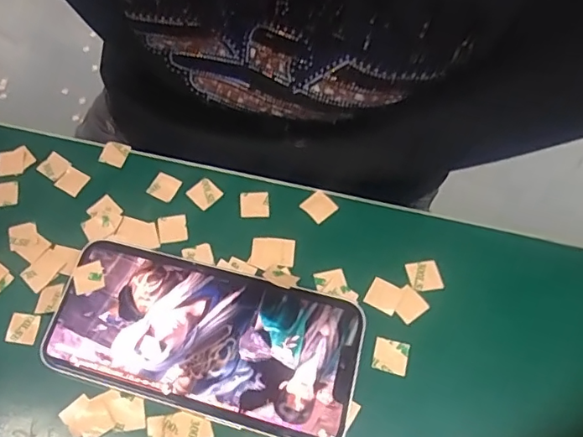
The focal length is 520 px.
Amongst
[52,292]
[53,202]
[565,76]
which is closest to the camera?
[565,76]

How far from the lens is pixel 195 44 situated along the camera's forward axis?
28.1cm

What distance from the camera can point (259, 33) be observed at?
0.267 m

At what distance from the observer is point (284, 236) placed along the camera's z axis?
27.9cm

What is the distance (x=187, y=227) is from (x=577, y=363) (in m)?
0.199

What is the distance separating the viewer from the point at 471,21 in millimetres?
210

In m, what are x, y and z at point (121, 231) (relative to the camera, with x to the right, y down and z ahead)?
(-0.092, 0.007, 0.269)

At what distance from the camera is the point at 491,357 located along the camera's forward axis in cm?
26.6

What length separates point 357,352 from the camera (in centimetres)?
24.4

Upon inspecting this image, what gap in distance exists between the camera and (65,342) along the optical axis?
0.764 feet

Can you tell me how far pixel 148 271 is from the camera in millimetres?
253

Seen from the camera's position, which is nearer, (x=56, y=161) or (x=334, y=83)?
(x=334, y=83)

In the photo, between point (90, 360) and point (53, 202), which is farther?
point (53, 202)

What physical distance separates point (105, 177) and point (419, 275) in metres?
0.178

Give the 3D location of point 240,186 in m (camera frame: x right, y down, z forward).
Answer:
(-0.030, -0.018, 0.291)

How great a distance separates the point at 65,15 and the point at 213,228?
129.2 cm

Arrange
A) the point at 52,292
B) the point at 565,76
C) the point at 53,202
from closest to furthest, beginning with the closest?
the point at 565,76 → the point at 52,292 → the point at 53,202

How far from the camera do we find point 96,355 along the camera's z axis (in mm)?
231

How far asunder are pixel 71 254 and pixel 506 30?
0.218m

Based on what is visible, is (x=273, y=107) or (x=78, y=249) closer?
(x=78, y=249)

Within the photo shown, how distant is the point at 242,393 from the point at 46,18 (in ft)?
4.597

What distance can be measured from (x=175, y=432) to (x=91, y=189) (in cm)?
14.1

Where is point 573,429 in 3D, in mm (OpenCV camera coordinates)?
(123, 95, 252)
